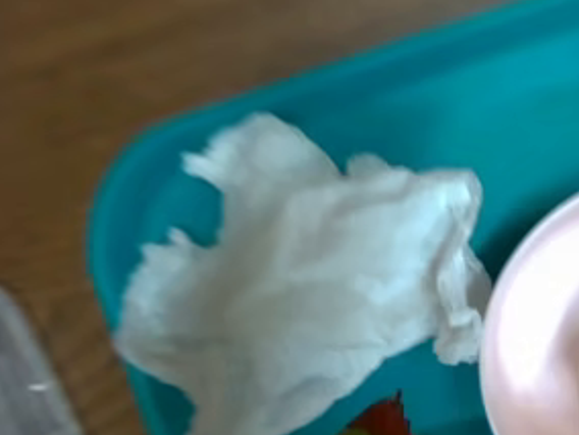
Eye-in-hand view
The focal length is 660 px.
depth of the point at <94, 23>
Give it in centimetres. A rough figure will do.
27 centimetres

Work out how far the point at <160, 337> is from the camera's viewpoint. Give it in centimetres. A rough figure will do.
23 centimetres

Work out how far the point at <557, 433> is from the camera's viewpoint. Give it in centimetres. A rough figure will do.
22 centimetres

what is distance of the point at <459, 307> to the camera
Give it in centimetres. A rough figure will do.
21 centimetres

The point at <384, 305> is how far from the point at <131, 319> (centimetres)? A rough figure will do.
9 centimetres

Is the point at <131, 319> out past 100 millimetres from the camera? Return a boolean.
True

